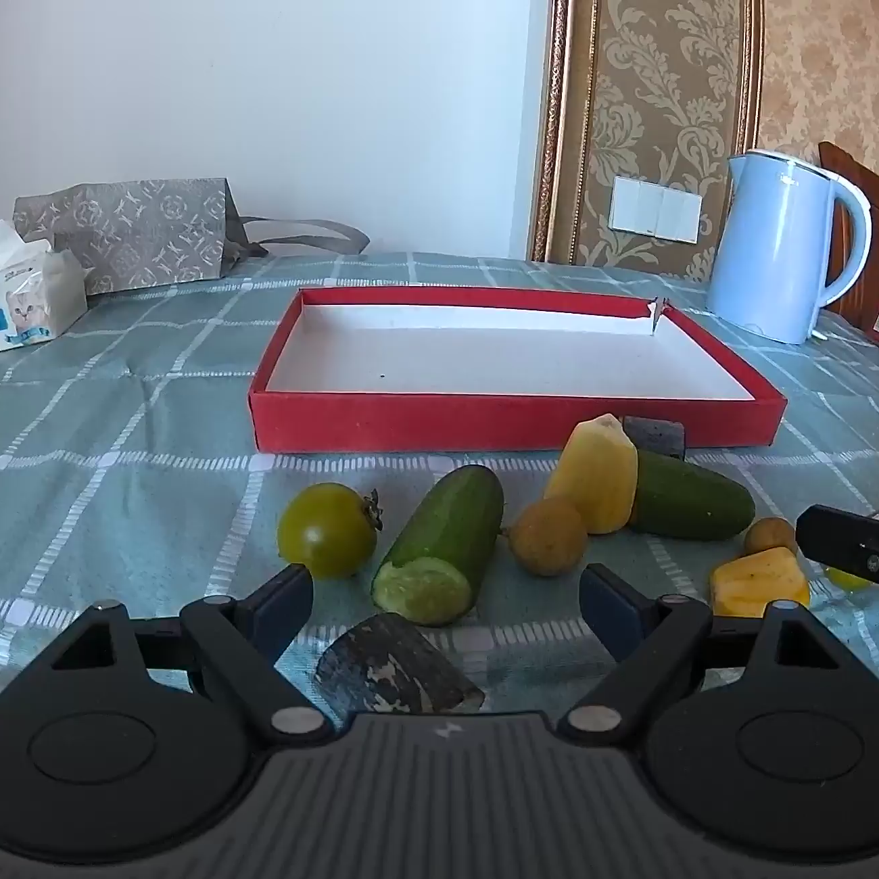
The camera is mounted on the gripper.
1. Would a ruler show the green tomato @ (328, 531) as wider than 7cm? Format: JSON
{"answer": false}
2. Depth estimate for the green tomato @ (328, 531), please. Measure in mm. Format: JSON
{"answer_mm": 168}
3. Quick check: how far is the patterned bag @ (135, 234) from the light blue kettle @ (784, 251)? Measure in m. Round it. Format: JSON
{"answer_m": 0.75}
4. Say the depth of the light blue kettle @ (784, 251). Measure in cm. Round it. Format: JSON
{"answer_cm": 47}
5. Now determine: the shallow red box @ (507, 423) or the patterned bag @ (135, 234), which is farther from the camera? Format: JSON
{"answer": "patterned bag"}
